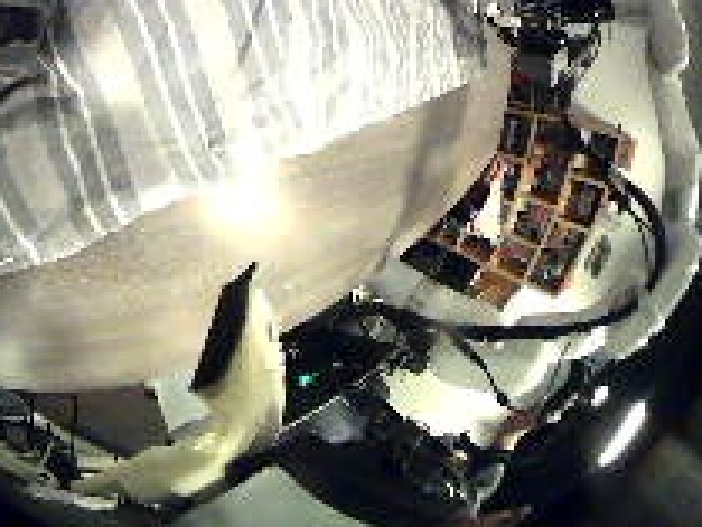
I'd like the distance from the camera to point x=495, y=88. 547 mm.
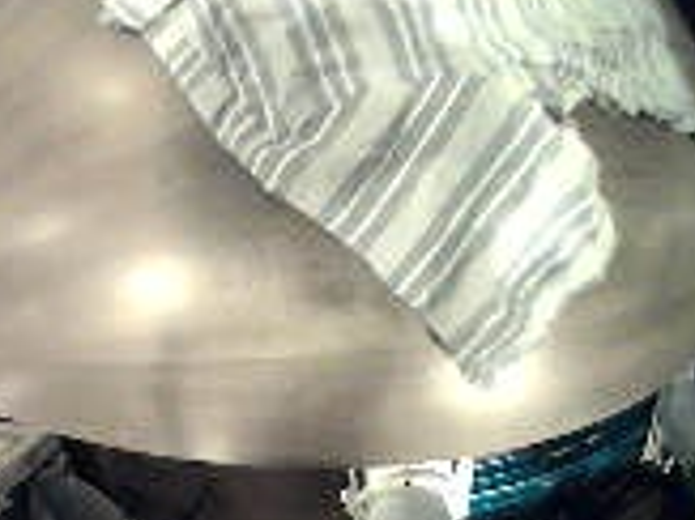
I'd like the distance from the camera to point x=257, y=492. 1106 mm.
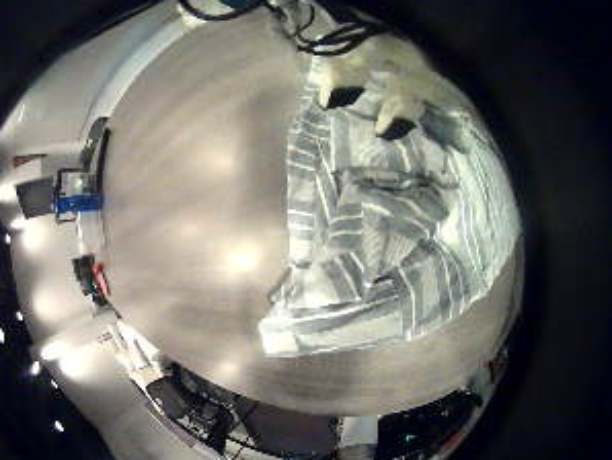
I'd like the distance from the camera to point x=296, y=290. 116 mm.
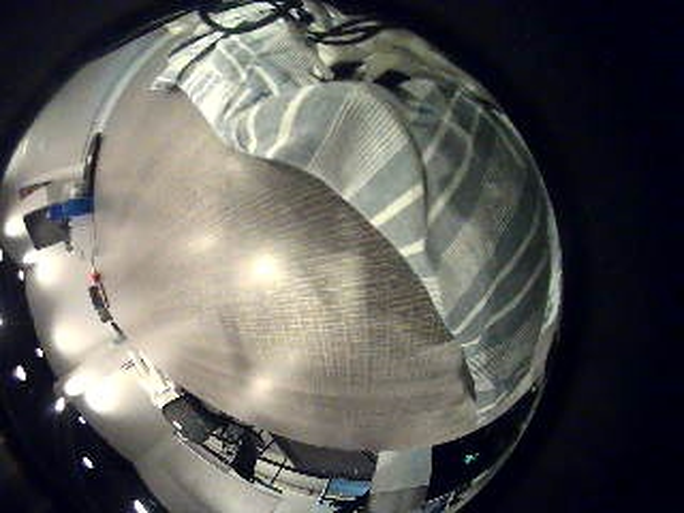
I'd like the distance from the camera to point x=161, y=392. 1489 mm.
